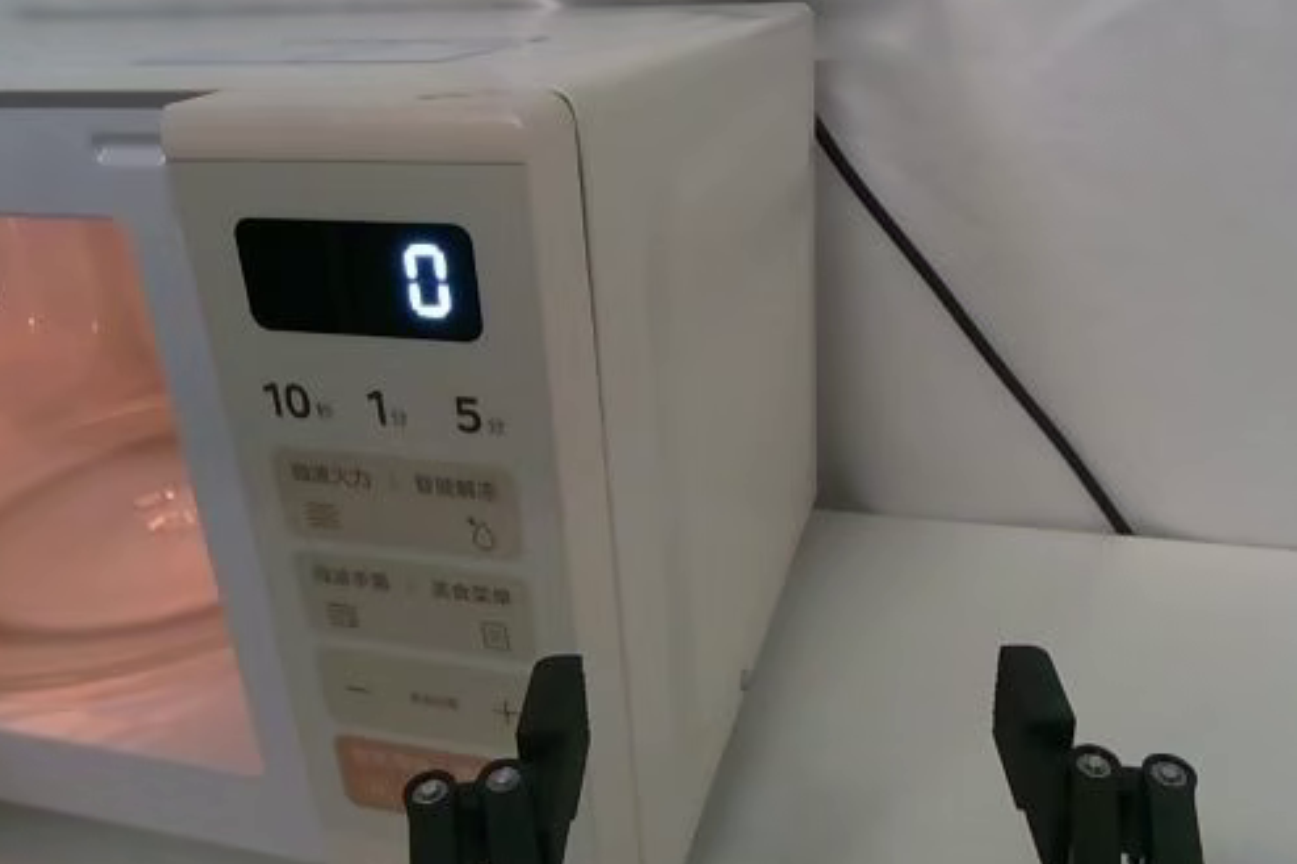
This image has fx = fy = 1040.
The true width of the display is 2 centimetres.
